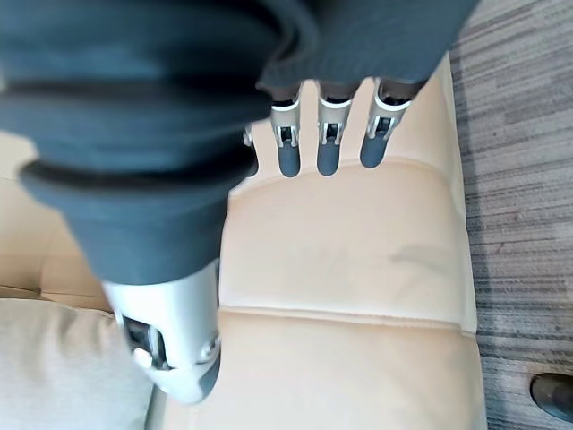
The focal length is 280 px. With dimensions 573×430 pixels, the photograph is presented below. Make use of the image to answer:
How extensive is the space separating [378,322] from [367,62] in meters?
0.272

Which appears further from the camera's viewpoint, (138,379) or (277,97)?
(138,379)

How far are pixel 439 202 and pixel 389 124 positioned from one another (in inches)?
9.74

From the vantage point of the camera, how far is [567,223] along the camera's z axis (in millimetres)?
521

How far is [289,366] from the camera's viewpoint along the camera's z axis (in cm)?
32.1

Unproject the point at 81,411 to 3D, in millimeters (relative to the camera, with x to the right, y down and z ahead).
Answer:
(-248, 235, 363)

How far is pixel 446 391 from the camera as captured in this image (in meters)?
0.260

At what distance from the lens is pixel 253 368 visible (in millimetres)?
349

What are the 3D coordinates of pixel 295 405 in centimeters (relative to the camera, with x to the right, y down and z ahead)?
(2.3, 18.8, 30.4)

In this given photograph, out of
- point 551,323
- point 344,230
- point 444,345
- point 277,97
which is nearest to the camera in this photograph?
point 277,97

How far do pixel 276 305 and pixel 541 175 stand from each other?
24.08 inches

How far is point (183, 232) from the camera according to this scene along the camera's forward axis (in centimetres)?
6.4

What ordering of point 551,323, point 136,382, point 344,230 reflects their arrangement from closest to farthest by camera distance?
point 344,230, point 136,382, point 551,323

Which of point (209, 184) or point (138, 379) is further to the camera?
point (138, 379)

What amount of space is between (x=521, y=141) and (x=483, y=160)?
3.01 inches

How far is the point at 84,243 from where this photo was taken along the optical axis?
2.63 inches

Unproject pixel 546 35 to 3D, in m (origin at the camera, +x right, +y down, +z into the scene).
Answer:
(0.627, -0.449, 0.624)

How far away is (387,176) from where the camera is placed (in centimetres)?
34.1

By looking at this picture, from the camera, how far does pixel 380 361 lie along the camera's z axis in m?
0.276

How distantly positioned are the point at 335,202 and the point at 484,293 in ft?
1.431

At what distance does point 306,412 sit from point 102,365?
0.285 metres

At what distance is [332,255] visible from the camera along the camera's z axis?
1.095 feet
